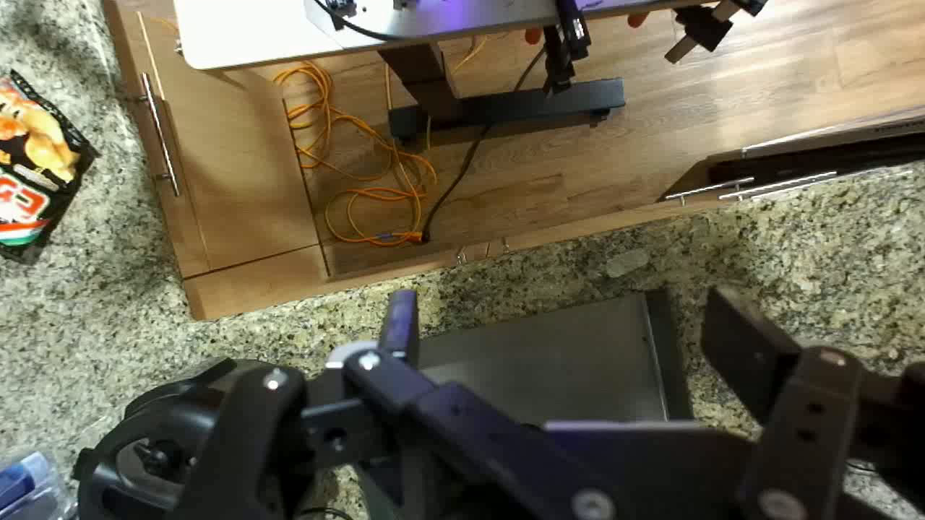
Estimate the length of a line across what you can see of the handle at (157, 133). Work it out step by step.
True span ≈ 19.5 cm
Edge pixels: (141, 77), (175, 197)
Span in the image = √((175 - 141)² + (197 - 77)²) = 125 px
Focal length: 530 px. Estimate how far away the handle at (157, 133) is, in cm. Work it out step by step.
Distance from the camera = focal length · true span / span in the image = 530 · 19.5 / 125 = 82.7 cm
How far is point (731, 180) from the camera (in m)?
1.334
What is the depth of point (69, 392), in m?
0.824
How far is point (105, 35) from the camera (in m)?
0.781
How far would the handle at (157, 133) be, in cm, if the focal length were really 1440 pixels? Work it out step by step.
Distance from the camera = focal length · true span / span in the image = 1440 · 19.5 / 125 = 224.6 cm
